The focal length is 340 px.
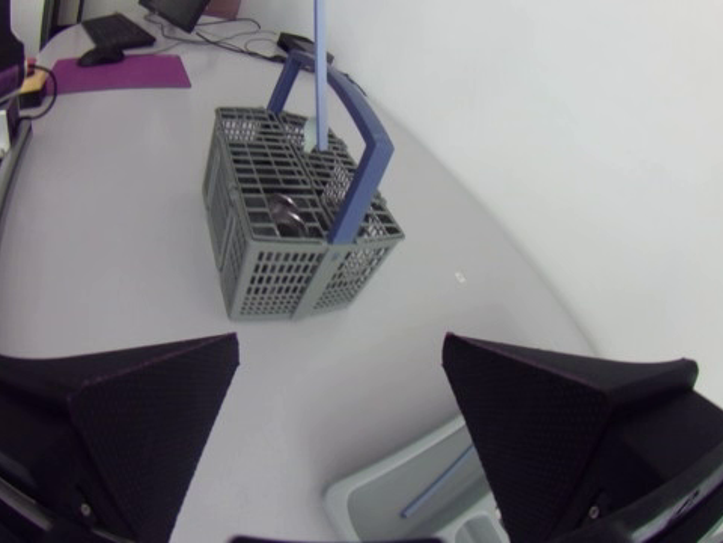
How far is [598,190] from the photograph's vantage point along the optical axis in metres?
0.56

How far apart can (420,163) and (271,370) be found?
0.62 meters

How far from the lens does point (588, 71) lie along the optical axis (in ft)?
1.64

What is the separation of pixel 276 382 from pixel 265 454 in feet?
0.23

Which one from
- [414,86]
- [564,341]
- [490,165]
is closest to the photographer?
[564,341]

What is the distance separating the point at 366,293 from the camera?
422 millimetres

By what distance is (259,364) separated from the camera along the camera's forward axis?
300mm

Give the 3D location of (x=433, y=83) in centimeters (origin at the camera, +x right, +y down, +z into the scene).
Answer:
(19.7, -49.8, 80.6)

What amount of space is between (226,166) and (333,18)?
1.16 m

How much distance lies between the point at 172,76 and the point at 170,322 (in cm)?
61.8

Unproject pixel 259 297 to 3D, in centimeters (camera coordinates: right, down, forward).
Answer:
(-9.1, 2.4, 29.8)

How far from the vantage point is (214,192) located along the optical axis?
34.2 centimetres

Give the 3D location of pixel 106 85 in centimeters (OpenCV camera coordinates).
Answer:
(-51.1, -37.0, 46.9)

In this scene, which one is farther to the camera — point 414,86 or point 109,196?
point 414,86

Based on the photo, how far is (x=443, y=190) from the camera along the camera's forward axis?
724 mm

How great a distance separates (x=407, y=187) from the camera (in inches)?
25.71

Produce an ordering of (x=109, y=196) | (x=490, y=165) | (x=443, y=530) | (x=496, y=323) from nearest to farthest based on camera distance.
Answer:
(x=443, y=530) → (x=109, y=196) → (x=496, y=323) → (x=490, y=165)

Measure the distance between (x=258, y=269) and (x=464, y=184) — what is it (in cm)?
67.5

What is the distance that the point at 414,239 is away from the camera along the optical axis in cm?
54.4

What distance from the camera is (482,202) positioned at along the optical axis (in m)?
0.78

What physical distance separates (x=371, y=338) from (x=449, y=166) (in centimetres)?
60.9

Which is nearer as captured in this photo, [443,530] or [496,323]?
[443,530]

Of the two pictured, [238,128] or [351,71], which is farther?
[351,71]
